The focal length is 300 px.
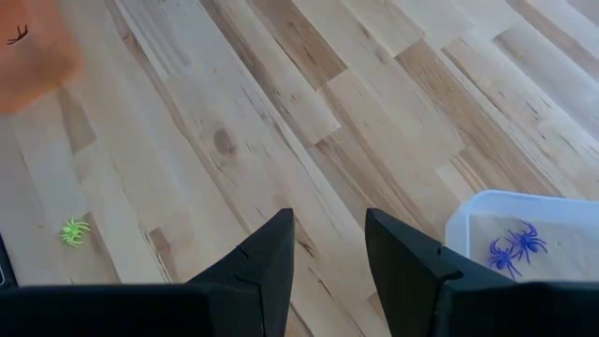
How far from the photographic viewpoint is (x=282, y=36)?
0.341 metres

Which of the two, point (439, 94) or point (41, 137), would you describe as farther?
point (41, 137)

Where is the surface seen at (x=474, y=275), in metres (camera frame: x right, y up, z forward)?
(0.034, -0.022, 0.061)

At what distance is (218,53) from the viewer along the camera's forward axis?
0.345 metres

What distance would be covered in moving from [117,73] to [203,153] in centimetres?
15.5

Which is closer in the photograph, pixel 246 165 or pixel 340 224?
pixel 340 224

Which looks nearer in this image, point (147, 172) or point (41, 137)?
point (147, 172)

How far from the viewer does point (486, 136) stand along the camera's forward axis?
0.289m

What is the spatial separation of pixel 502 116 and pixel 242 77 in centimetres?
26.8

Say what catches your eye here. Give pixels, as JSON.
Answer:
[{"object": "clear tray", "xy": [552, 211]}]

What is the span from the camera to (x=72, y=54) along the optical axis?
1.150 ft

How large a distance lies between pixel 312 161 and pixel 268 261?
23.8 centimetres

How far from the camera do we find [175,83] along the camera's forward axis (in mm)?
341

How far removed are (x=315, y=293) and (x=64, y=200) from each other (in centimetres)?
28.4

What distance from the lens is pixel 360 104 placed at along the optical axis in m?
0.311

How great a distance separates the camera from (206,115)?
327 mm

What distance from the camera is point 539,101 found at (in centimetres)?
29.2

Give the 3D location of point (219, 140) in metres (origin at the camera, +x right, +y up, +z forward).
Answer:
(-0.092, 0.029, 0.318)
